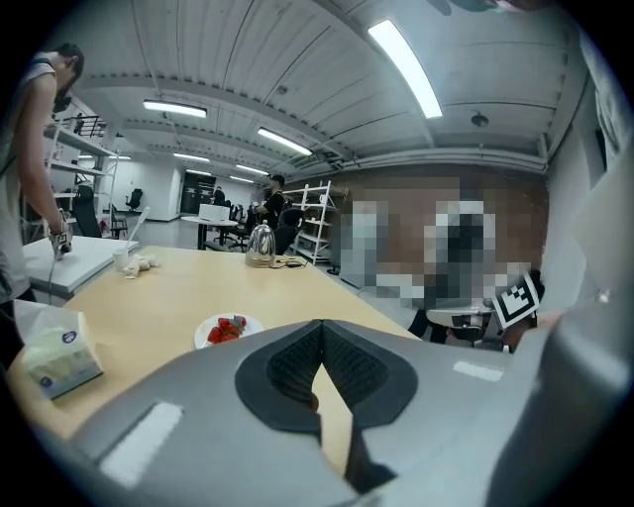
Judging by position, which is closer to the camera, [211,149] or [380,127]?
[380,127]

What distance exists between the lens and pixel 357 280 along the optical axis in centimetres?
267.3

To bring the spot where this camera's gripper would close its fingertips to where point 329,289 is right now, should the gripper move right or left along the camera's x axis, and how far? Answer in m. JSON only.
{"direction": "right", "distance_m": 0.037}

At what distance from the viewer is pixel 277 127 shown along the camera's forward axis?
100.66 inches

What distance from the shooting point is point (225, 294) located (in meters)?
0.42

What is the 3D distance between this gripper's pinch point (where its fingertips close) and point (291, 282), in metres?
0.55

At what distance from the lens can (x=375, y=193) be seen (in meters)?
2.98

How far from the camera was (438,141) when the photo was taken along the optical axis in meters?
1.85

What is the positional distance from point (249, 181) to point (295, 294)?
5351mm

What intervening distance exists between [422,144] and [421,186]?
0.82 meters

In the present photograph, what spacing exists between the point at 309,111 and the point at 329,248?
2.95 metres

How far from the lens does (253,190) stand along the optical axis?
185.23 inches

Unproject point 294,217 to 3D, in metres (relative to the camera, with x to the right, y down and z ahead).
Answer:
(-0.183, -0.243, 1.094)

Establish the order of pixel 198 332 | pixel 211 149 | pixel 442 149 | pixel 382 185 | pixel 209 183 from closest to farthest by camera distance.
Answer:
pixel 198 332
pixel 442 149
pixel 382 185
pixel 211 149
pixel 209 183

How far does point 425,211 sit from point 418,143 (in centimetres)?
130.1

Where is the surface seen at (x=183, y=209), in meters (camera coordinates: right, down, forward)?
(-4.918, -1.467, 4.231)

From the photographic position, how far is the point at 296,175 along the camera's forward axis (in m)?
5.11

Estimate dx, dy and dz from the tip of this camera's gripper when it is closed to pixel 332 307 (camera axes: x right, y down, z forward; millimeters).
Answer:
(38, 149, 390)

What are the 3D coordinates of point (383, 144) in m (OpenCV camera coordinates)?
(1.305, -2.137, 2.506)

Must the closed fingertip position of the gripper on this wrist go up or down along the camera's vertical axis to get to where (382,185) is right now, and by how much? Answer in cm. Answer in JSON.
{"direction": "up", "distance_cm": 140.3}

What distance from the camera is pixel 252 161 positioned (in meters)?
4.51

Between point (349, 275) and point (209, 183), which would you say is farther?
point (209, 183)

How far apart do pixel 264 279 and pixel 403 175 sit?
122.63 inches

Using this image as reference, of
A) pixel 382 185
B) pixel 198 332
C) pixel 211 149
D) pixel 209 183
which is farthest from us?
pixel 209 183

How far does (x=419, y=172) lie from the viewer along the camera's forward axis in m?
2.29

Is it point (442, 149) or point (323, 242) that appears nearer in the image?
point (442, 149)

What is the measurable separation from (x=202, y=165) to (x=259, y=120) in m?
3.67
